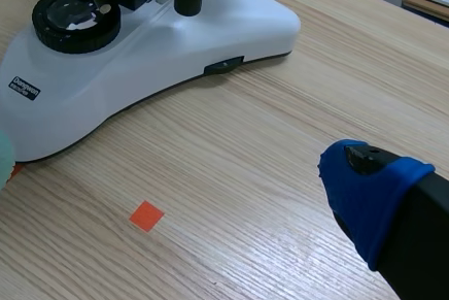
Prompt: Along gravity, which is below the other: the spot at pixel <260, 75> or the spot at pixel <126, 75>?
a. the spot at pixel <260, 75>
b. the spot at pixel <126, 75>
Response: a. the spot at pixel <260, 75>

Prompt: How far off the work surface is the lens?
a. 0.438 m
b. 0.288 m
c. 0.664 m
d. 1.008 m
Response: b. 0.288 m

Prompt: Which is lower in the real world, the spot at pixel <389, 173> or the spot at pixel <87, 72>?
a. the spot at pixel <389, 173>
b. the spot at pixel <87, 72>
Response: b. the spot at pixel <87, 72>

